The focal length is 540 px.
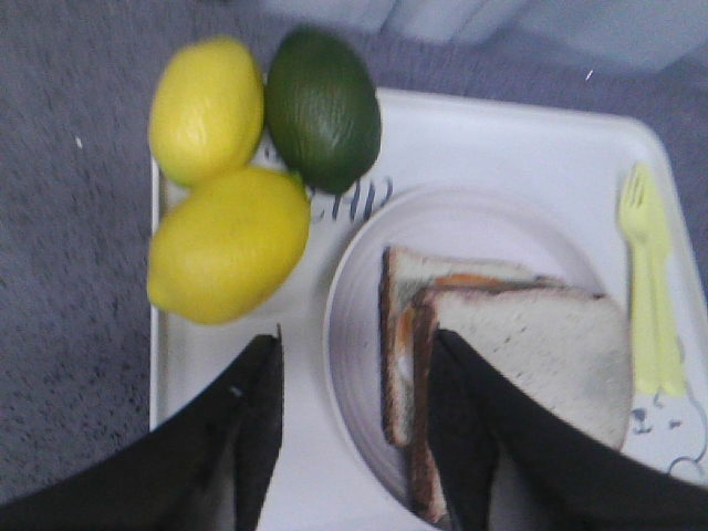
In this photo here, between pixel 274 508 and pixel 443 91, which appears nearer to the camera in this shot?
pixel 274 508

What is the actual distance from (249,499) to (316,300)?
0.222 m

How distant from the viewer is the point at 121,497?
0.201ft

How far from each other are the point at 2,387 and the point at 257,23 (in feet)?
0.829

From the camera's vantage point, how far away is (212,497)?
69 millimetres

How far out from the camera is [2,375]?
25.2cm

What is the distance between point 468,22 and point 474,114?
0.071m

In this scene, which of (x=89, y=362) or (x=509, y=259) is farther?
(x=509, y=259)

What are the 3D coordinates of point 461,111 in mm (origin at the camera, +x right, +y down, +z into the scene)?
(75, -91, 380)

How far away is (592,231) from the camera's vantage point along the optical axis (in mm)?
396

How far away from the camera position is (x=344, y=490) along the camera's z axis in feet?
0.932

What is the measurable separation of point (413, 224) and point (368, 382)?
0.103 metres

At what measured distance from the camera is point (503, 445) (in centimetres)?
7.4

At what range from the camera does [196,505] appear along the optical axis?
0.063 metres

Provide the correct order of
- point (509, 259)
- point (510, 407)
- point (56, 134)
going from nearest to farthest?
point (510, 407) → point (56, 134) → point (509, 259)

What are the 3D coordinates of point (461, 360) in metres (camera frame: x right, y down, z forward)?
(0.020, 0.022, 0.100)

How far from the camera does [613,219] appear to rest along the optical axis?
1.328 feet

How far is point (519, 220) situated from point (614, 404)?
0.425 feet

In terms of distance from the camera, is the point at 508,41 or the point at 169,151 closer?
the point at 169,151

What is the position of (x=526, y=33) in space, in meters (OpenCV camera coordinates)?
(0.143, -0.173, 0.455)

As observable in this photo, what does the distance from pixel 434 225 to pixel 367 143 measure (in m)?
0.086

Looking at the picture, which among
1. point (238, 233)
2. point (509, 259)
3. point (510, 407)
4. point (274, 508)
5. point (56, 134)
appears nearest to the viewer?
point (510, 407)

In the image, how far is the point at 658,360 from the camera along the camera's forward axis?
37.0 centimetres
